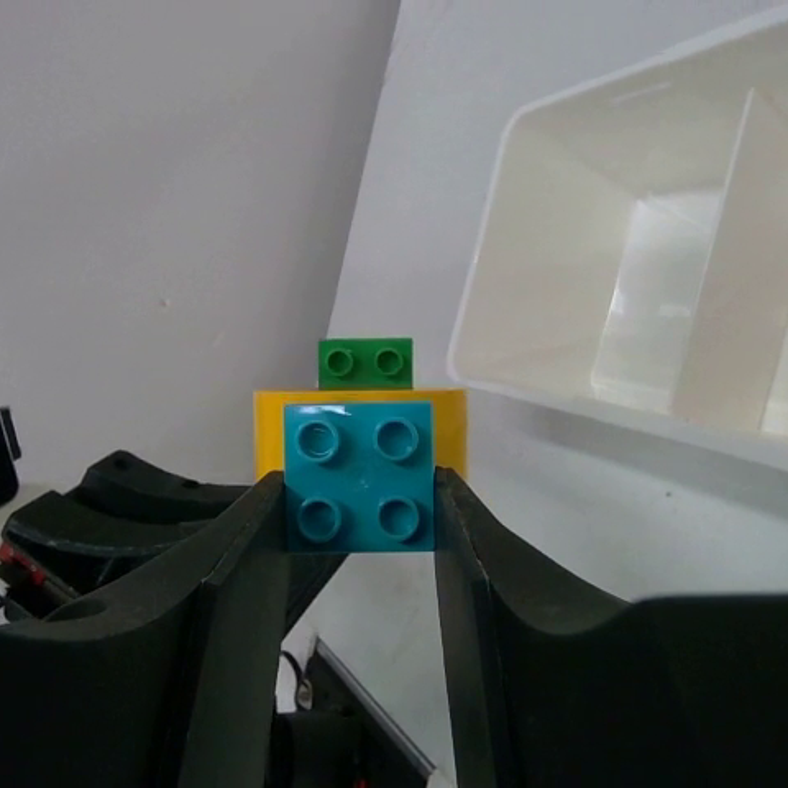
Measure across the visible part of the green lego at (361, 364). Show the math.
Actual size ≈ 2.8 cm
Endpoints: (319, 364), (411, 364)
Apparent size = 411 - 319 = 92 px
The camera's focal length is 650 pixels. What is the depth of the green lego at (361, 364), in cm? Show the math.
Distance = focal length · actual size / apparent size = 650 · 2.8 / 92 = 19.8 cm
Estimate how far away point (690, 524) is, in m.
0.300
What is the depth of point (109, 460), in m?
0.264
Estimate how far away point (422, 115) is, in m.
0.615
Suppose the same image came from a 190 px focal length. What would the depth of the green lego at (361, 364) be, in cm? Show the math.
Distance = focal length · actual size / apparent size = 190 · 2.8 / 92 = 5.8 cm
